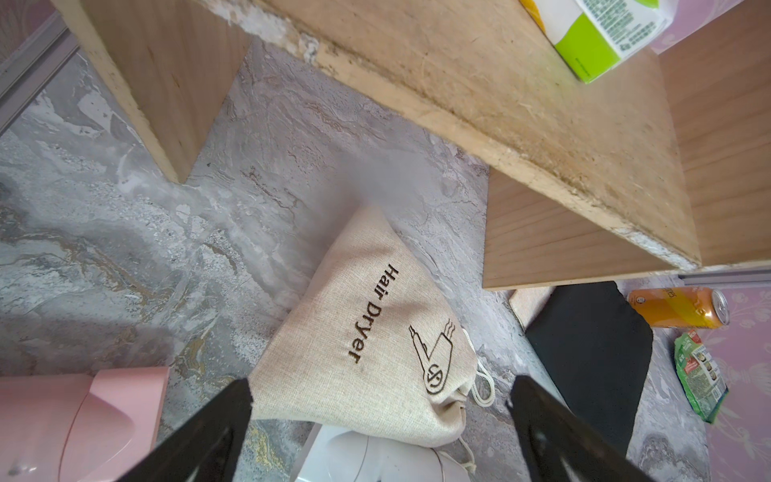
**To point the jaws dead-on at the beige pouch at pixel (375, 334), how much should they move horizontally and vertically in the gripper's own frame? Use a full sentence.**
To line the gripper up with the beige pouch at pixel (375, 334) in its own frame, it should move 0.6 centimetres to the left and 7.9 centimetres down.

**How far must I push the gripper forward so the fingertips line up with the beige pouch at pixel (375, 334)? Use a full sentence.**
Measured along the approach axis, the fingertips are short of the beige pouch at pixel (375, 334) by 10.2 centimetres.

